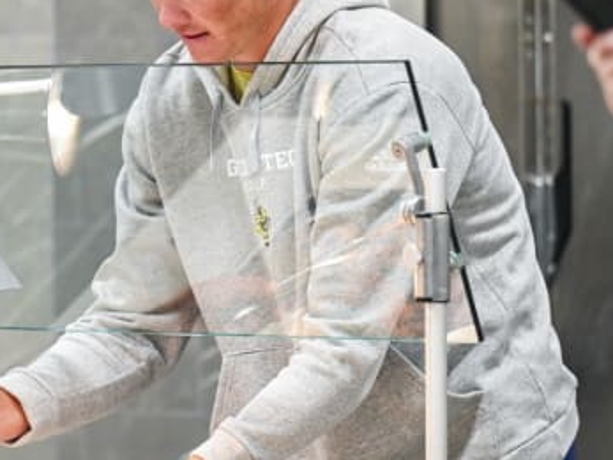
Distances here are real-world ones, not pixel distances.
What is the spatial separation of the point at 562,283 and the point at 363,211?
5559mm

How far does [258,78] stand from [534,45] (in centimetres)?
514

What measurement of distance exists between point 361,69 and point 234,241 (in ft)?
1.16

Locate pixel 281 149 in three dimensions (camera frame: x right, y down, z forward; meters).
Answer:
(-0.03, -0.09, 5.16)

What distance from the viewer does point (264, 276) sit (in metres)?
5.25

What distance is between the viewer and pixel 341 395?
18.4 feet

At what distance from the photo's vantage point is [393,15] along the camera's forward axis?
6346 mm

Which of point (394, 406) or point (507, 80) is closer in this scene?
point (394, 406)

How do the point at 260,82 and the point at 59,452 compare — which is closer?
the point at 260,82

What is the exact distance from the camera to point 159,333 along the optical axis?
5.60 m

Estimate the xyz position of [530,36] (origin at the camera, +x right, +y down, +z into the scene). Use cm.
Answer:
(49, -43, 1031)

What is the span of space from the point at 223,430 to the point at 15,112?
518 mm

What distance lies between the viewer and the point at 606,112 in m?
10.6

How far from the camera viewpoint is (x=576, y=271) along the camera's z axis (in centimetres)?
1062

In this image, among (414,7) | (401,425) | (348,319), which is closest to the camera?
(348,319)

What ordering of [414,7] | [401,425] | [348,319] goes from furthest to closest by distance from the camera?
[414,7] → [401,425] → [348,319]

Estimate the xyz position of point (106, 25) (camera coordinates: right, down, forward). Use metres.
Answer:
(-0.45, -0.46, 10.49)

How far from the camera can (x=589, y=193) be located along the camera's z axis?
416 inches

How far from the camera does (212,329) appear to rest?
17.9 feet

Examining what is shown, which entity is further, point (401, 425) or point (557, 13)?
point (557, 13)

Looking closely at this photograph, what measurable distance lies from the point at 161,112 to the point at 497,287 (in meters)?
1.04

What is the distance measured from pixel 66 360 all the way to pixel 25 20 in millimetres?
4072

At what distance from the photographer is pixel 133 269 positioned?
18.7ft
